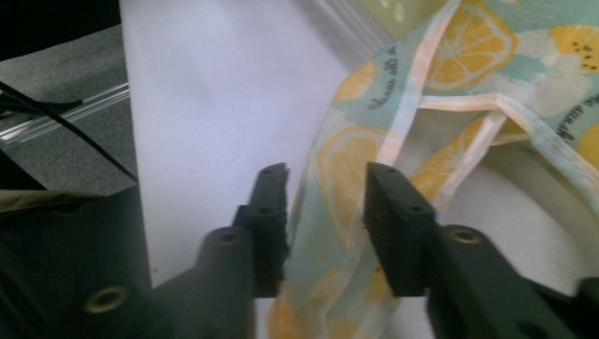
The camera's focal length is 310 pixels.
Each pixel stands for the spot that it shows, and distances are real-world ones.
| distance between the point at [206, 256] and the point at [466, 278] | 5 cm |
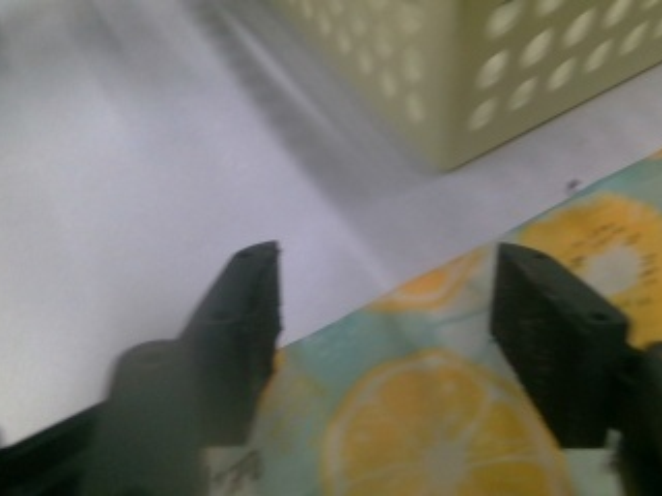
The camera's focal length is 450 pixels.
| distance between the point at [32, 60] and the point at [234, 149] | 14 cm |
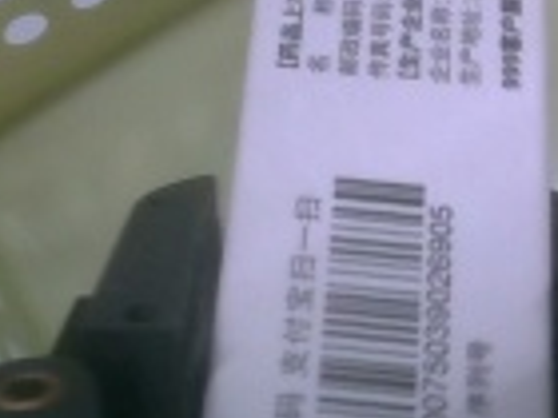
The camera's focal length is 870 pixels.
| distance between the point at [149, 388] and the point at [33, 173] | 12 cm |
